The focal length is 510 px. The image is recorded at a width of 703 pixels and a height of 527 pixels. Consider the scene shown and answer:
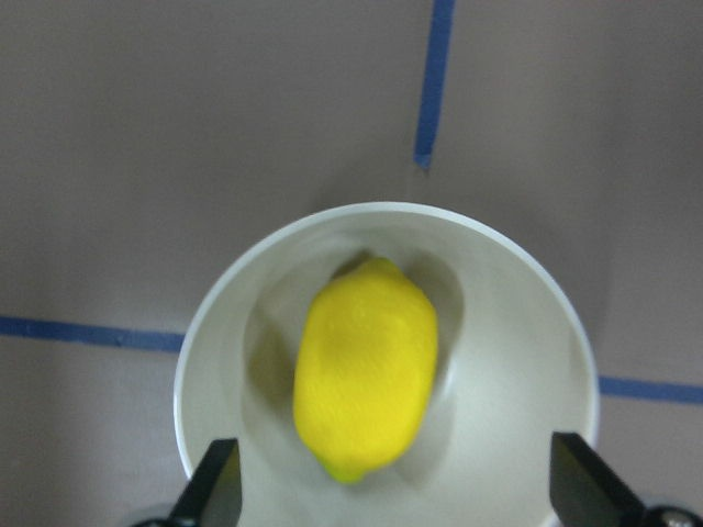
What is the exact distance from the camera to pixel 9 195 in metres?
0.243

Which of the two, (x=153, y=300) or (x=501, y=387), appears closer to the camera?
(x=501, y=387)

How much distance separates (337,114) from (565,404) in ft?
0.510

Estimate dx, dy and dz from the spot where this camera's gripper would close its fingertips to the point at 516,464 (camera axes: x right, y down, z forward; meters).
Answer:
(0.053, 0.023, 0.044)

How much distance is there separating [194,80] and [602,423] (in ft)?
0.829

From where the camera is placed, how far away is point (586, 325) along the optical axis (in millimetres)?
243

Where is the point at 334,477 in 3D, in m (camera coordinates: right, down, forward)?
(-0.008, 0.087, 0.209)

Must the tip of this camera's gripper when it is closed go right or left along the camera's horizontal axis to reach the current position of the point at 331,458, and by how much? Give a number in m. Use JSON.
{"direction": "left", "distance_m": 0.020}

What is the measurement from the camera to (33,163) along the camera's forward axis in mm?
241

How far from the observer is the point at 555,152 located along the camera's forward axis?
23.4 cm

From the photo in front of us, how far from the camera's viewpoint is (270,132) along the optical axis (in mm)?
237

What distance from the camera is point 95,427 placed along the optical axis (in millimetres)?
254

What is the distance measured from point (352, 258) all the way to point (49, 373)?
161mm

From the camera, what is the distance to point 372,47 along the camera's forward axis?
0.758 feet

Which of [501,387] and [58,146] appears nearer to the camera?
[501,387]

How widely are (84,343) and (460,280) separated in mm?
184

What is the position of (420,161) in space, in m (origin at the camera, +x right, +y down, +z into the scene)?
(0.031, -0.047, 0.236)

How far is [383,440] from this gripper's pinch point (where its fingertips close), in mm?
30

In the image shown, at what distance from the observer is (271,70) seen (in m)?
0.233

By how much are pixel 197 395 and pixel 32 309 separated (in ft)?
0.381

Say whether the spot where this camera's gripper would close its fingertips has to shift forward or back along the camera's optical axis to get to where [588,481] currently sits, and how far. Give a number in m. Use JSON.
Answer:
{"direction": "back", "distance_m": 0.039}

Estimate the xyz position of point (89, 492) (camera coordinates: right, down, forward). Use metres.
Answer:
(-0.134, 0.116, 0.258)

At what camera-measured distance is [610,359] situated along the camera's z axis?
24.4cm

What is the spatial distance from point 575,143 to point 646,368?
0.370 ft
